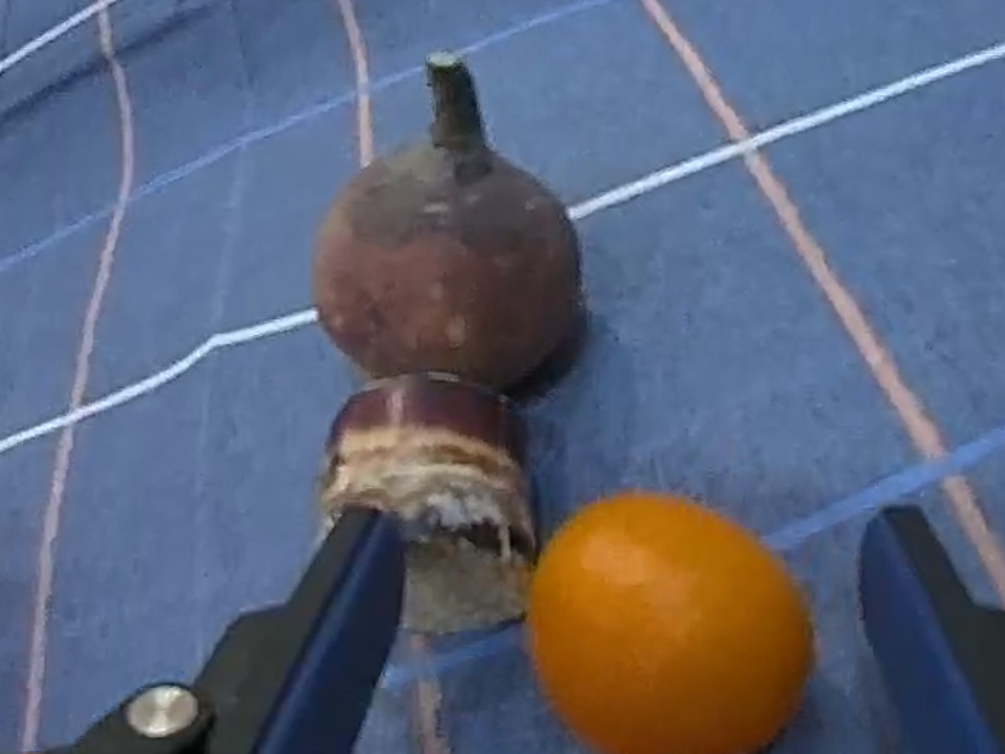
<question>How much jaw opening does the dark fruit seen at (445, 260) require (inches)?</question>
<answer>Around 1.8 in, I'd say.</answer>
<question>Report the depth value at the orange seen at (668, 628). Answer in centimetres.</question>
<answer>It's roughly 10.6 cm from the lens.</answer>
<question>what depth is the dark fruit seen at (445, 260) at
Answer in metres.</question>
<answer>About 0.151 m.</answer>
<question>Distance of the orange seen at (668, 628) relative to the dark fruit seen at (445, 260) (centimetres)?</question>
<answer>Looks like 7.2 cm.</answer>
